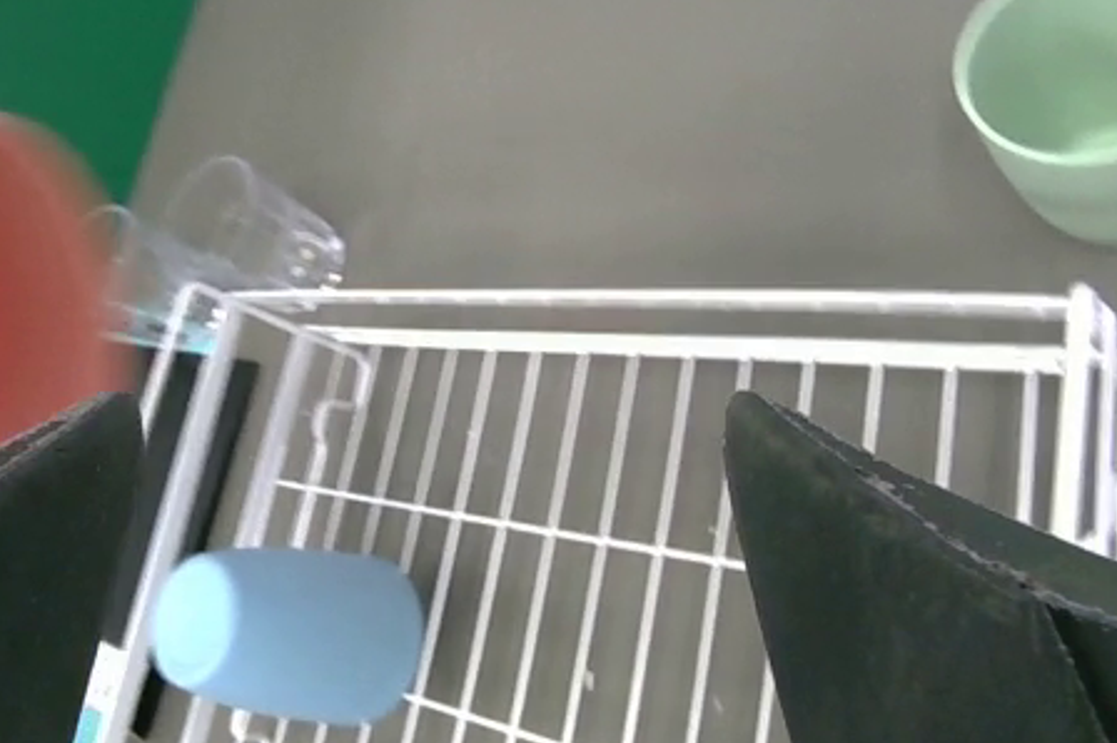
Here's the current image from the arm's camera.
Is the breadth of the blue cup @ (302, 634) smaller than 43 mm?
No
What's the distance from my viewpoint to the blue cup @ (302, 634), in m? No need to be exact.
0.40 m
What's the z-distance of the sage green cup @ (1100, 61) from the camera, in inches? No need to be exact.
14 in
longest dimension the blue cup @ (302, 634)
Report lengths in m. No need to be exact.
0.12 m
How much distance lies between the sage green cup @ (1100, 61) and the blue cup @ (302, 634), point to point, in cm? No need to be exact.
39 cm
